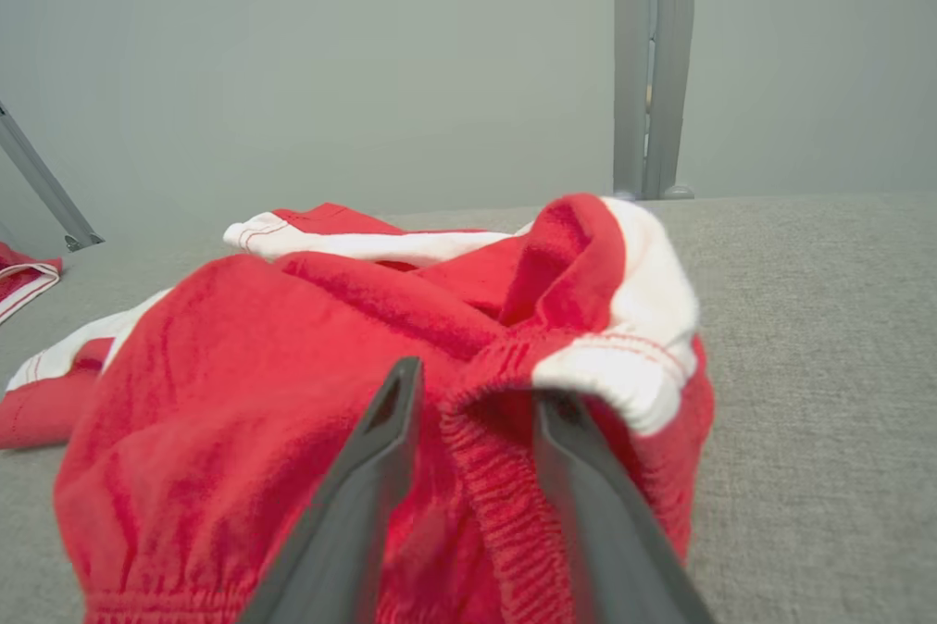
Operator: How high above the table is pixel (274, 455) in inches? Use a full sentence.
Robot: Relative to the table, the height of pixel (274, 455) is 1.8 inches.
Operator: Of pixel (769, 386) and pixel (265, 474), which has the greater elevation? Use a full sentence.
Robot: Of pixel (769, 386) and pixel (265, 474), pixel (265, 474) is higher.
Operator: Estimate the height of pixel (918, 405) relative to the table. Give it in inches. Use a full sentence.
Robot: Measured up from the table, pixel (918, 405) is at 0.0 inches.
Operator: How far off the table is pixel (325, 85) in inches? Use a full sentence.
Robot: Pixel (325, 85) is 1.9 inches above the table.
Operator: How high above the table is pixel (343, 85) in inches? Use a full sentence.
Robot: Pixel (343, 85) is 1.8 inches above the table.
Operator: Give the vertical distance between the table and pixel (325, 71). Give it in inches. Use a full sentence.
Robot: Measured up from the table, pixel (325, 71) is at 2.5 inches.
